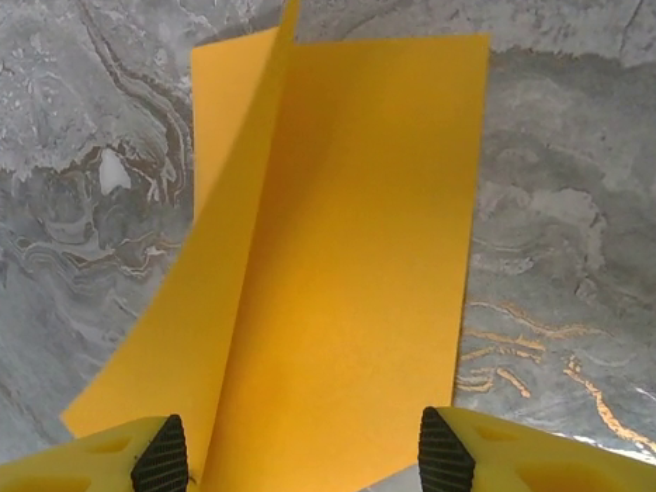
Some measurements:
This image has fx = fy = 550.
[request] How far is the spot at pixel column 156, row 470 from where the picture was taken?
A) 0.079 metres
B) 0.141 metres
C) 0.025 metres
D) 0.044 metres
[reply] A
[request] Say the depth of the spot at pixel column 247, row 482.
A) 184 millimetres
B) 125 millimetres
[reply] A
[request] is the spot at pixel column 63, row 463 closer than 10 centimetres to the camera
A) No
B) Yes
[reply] B
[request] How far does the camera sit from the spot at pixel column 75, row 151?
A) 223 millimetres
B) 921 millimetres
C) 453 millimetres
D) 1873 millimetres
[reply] A
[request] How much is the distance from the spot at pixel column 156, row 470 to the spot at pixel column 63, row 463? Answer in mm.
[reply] 13 millimetres
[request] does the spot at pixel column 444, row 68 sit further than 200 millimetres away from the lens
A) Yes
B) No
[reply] B
